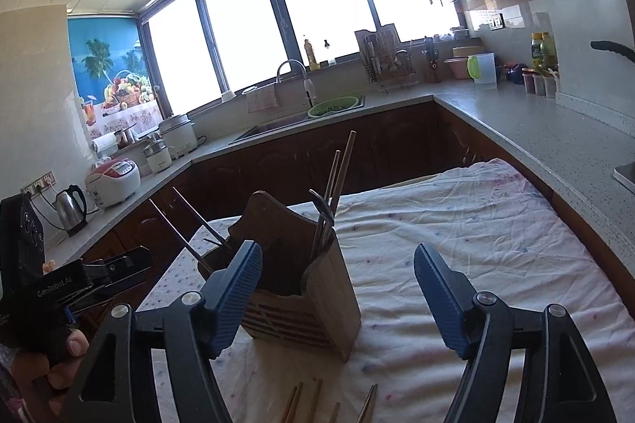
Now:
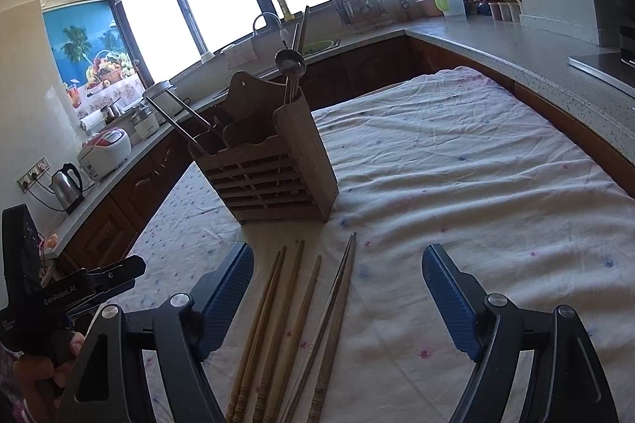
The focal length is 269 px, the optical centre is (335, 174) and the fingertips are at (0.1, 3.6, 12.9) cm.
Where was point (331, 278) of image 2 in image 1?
out of view
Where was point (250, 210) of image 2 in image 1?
[264, 334]
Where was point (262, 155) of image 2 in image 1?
[284, 307]
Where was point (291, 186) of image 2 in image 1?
[313, 334]
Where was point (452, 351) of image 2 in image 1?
out of view
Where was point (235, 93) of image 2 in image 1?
[254, 213]
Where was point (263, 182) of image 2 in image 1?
[282, 323]
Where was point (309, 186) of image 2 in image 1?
[332, 337]
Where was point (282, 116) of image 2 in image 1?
[313, 276]
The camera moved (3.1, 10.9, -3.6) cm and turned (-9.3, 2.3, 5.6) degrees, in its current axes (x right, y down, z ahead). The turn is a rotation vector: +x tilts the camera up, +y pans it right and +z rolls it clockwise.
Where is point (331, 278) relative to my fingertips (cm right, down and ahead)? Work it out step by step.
In image 1: out of view, so can't triangulate
Depth by eye ≈ 23.8 cm
Right of the camera ≈ -0.4 cm
Down from the camera ≈ 9.7 cm
From the fingertips = (right, down, depth) - fingertips = (-0.4, 9.7, 23.8) - (0.1, 3.6, 12.9) = (-0.5, 6.1, 10.9) cm
Is that point where the fingertips would close? no
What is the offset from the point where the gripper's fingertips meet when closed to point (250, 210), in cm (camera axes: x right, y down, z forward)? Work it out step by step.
In image 1: (264, 334)
Lens distortion: too large to triangulate
Depth by eye ≈ 33.7 cm
Right of the camera ≈ -11.2 cm
Down from the camera ≈ 4.7 cm
From the fingertips = (right, down, depth) - fingertips = (-11.2, 4.7, 33.7) - (0.1, 3.6, 12.9) = (-11.3, 1.1, 20.8) cm
Is that point where the fingertips would close? no
